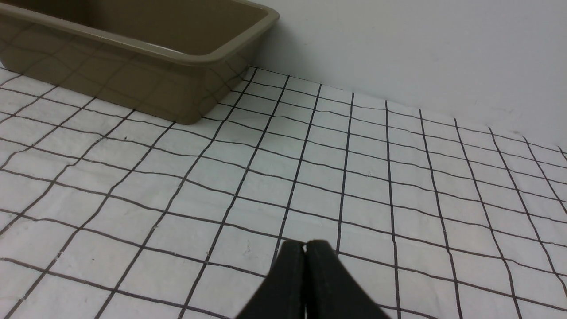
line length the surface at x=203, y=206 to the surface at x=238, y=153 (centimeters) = 10.2
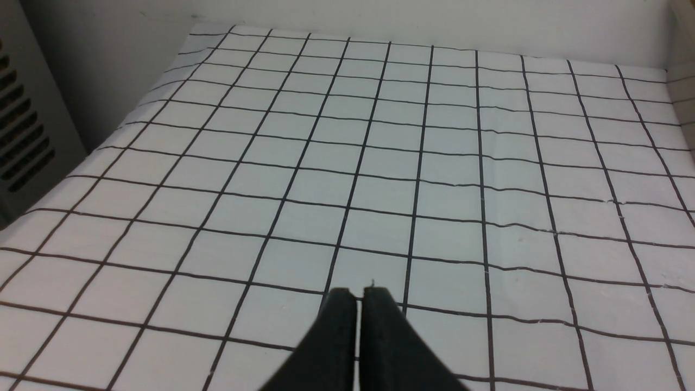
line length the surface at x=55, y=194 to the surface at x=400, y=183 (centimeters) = 25.6
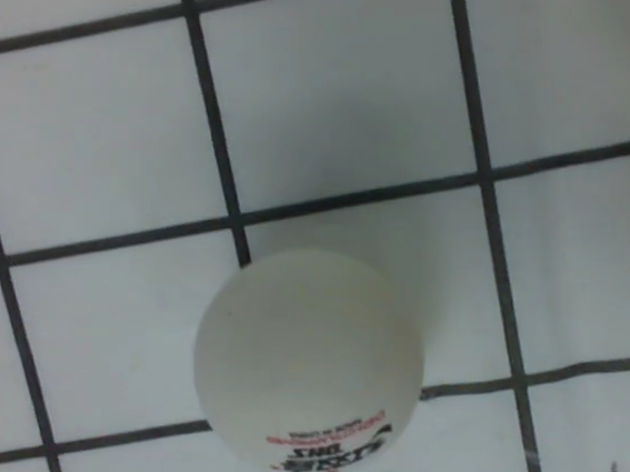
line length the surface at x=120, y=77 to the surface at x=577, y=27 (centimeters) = 8.4
